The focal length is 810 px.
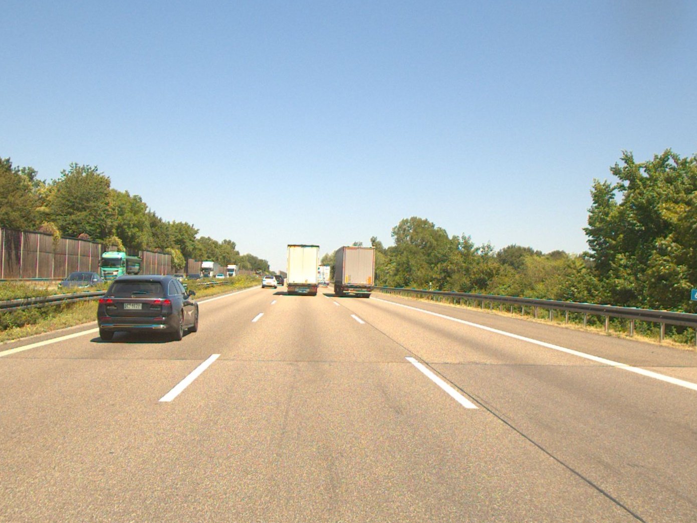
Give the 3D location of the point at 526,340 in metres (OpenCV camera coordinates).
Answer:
(4.37, 1.85, 20.12)

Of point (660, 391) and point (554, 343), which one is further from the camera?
point (554, 343)

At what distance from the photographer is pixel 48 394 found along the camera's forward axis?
1012cm

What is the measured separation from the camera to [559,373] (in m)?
13.4

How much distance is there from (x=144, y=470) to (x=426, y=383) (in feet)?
20.1

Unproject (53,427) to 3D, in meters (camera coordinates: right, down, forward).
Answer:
(-2.94, 1.57, 7.97)

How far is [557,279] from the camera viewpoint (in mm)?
43778

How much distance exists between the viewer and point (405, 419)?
8.86 metres

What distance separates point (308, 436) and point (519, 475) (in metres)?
2.15

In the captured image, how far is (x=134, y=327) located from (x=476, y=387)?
24.5ft

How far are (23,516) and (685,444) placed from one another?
5988 millimetres

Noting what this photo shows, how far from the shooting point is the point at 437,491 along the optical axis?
591 cm

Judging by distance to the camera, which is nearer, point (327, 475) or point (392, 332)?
point (327, 475)

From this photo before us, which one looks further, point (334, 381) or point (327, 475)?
point (334, 381)

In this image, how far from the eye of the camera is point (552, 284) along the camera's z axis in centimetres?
4282

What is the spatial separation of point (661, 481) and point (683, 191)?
3031 cm

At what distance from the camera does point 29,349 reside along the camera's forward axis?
15826mm

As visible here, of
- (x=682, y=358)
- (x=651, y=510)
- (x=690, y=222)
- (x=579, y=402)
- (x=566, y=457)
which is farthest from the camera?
(x=690, y=222)

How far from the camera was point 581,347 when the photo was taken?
711 inches

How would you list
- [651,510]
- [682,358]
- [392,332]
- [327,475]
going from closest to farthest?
[651,510], [327,475], [682,358], [392,332]

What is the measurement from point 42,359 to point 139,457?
835 cm

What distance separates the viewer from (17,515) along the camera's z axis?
5.12 metres

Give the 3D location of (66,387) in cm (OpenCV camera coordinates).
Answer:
(-377, 160, 1069)
